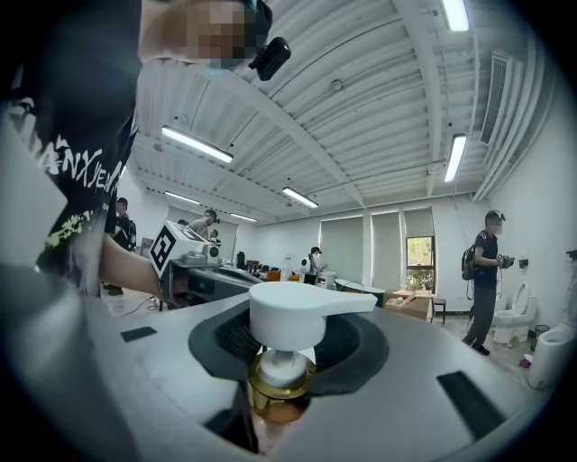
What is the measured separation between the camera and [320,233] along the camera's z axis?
4.94 metres

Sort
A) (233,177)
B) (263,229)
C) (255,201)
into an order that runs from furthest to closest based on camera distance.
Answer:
(263,229) → (255,201) → (233,177)

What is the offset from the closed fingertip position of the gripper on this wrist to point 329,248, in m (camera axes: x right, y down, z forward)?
(1.364, 0.615, 4.494)

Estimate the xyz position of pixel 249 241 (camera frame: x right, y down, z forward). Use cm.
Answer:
(-199.3, 58.4, 643.8)

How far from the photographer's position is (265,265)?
20.115ft

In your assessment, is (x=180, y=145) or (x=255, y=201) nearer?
(x=180, y=145)

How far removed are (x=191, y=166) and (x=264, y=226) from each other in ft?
13.14

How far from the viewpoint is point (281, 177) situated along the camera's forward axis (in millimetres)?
3257

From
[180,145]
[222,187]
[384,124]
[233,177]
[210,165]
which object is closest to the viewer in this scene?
[384,124]

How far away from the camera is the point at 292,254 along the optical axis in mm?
5422

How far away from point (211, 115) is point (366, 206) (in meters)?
4.21

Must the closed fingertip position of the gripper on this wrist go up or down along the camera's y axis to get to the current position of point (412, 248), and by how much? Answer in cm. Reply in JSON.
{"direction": "down", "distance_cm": 47.0}

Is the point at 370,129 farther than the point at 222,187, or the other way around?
the point at 222,187

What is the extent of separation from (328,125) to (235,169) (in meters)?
2.32

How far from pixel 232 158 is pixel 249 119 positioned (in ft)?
2.38

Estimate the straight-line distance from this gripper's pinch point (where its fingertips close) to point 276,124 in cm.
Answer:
212.9

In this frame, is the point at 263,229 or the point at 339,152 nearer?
the point at 339,152

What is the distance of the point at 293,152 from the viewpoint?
92.57 inches

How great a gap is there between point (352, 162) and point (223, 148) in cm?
259.3

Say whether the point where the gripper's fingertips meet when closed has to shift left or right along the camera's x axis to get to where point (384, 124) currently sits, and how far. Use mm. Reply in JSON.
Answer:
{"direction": "right", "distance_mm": 1351}

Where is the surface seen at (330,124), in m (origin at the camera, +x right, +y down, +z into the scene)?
(0.582, -1.532, 1.654)

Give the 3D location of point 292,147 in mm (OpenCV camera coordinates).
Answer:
(39, -1469, 2235)

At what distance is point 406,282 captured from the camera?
2.80 m

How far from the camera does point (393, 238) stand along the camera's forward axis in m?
3.25

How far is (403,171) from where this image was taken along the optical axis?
2.26 metres

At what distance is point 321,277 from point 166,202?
666.0 centimetres

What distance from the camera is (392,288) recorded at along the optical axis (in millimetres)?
2967
